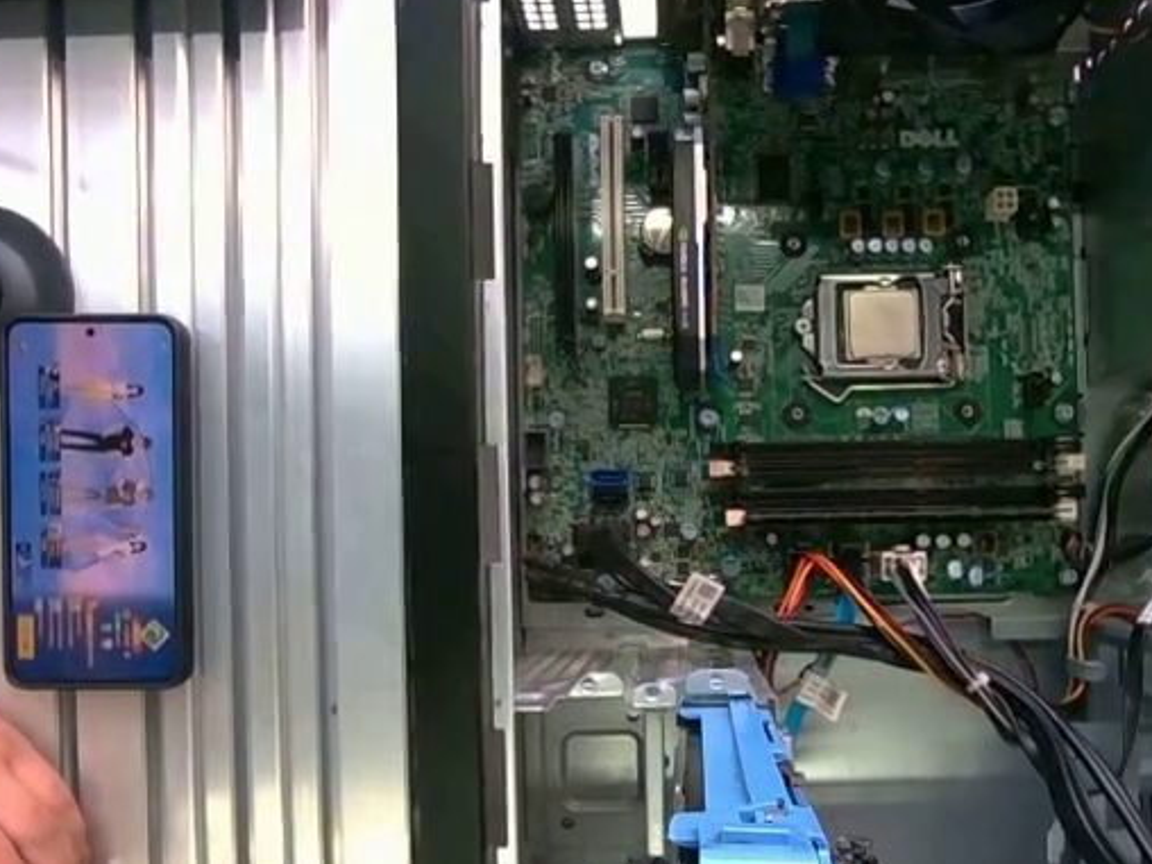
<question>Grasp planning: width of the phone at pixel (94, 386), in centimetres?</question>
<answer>It's about 8.2 cm across.</answer>
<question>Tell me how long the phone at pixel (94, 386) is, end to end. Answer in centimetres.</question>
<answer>That's around 16.4 cm.</answer>
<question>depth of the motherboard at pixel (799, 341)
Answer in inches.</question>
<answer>It's 15.4 in away.</answer>
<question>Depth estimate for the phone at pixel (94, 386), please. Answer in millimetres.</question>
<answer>I'd estimate 392 mm.</answer>
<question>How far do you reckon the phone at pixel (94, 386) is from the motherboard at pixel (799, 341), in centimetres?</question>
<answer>About 31.2 cm, straight-line.</answer>
